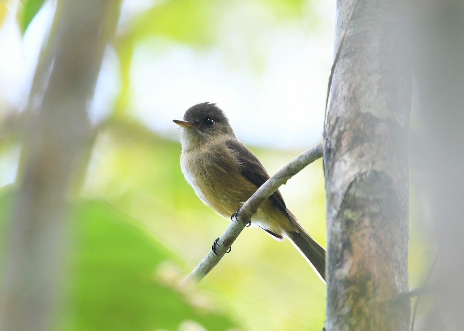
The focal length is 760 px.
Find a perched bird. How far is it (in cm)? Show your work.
Position in the image: (236, 179)
Edges: (181, 120), (324, 280)
Size in the image = √((324 − 181)² + (280 − 120)²) = 215 px
Actual size ≈ 14.8 cm
Distance from the camera = focal length × actual size / size in the image = 760 × 14.8 / 215 = 52.3 cm
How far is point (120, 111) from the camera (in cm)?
69.7
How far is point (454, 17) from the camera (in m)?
0.26
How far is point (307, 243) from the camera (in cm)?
51.9
